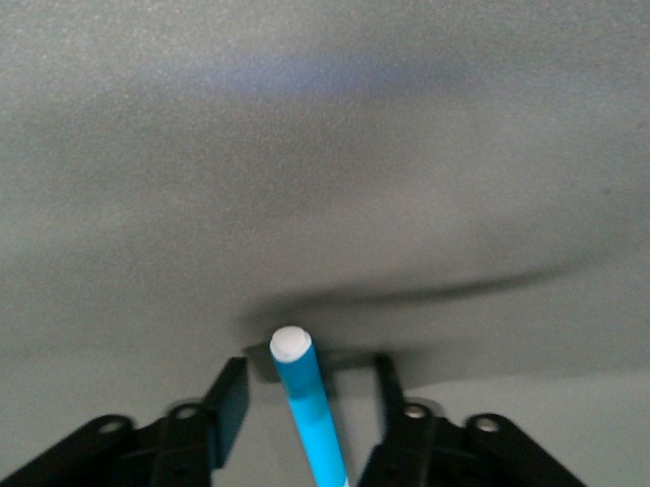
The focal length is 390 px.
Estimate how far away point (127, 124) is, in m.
0.108
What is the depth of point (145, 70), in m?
0.100
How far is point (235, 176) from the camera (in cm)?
11.4
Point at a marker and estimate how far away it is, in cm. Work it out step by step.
Location: (309, 406)
Edges: (293, 414), (329, 402)
Size in pixels = √((329 - 293)² + (414 - 402)²) = 38 px
Physical size ≈ 1.4 cm
Distance from the camera = focal length × physical size / size in pixels = 390 × 1.4 / 38 = 14.4 cm
